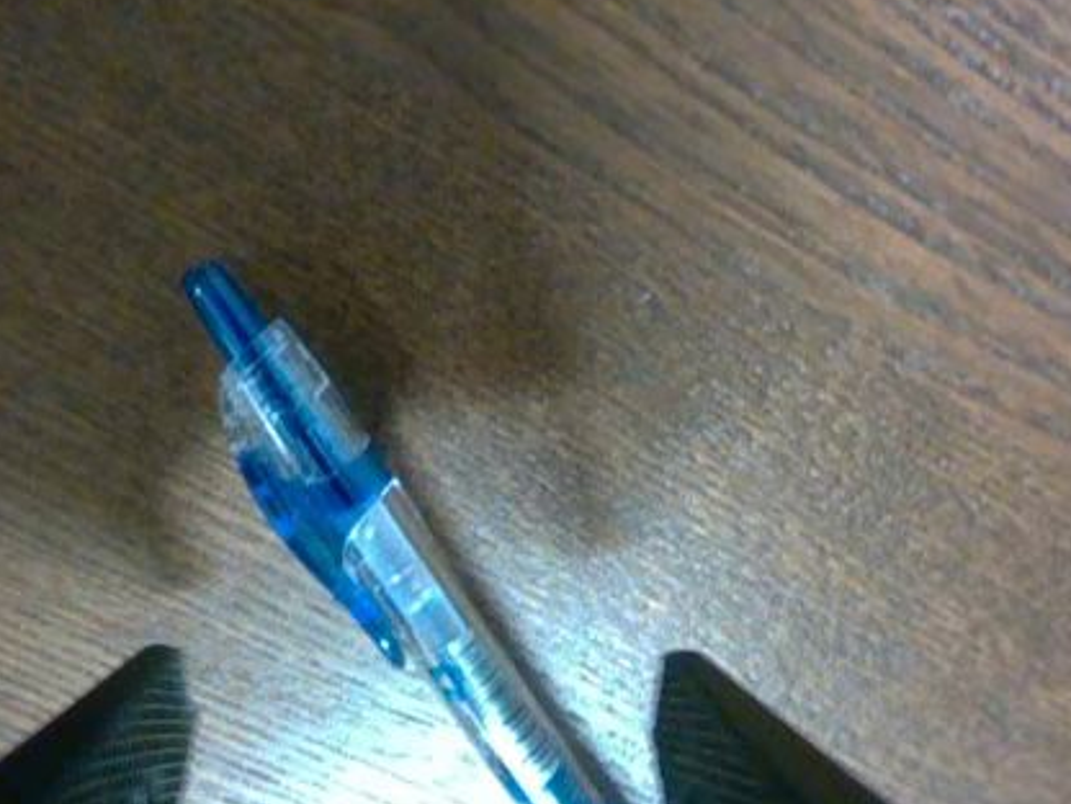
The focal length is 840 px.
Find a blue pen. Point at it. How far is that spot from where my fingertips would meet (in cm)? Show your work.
Where the fingertips would meet: pixel (423, 686), depth ≈ 9.5 cm
Blue pen: pixel (325, 488), depth ≈ 9.8 cm
Ahead = object depth - fingertip depth = 9.8 - 9.5 = 0.3 cm
Right of the fingertips ≈ -1.1 cm
Down from the fingertips ≈ -2.2 cm
Straight-line distance = √(ahead² + right² + down²) = √(0.3² + (-1.1)² + (-2.2)²) = 2.5 cm
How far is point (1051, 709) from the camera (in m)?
0.12
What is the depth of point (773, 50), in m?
0.10
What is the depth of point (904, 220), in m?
0.11
